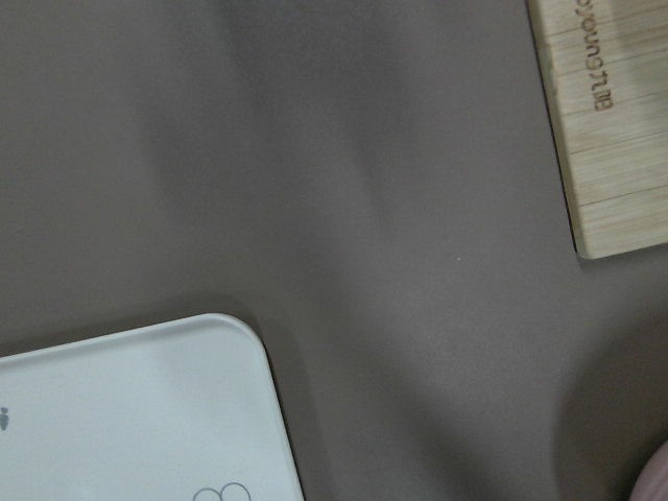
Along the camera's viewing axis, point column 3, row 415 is 33.7 centimeters out.
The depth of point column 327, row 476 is 32.8 centimeters.
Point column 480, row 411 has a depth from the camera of 31.6 centimeters.
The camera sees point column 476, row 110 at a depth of 29.4 centimeters.
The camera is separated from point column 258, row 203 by 30.9 centimeters.
